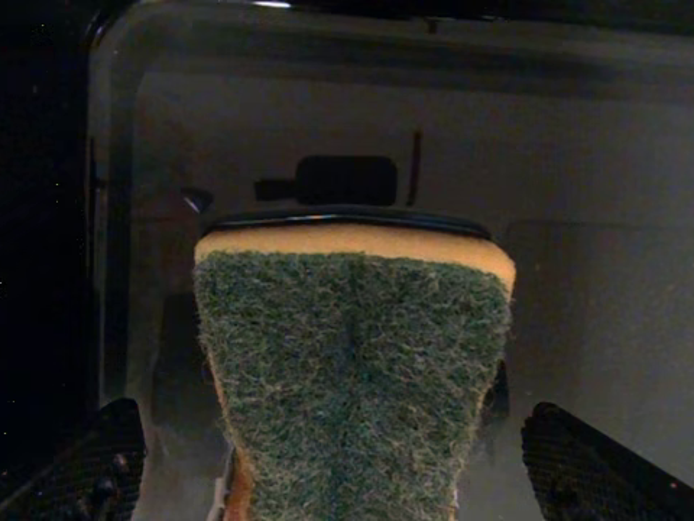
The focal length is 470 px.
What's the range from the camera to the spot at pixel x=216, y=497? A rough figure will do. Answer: 110 millimeters
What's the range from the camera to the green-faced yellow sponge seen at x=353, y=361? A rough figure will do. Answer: 83 millimeters
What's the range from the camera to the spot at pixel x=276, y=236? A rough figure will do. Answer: 82 millimeters
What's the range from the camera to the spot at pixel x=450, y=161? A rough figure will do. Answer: 103 millimeters
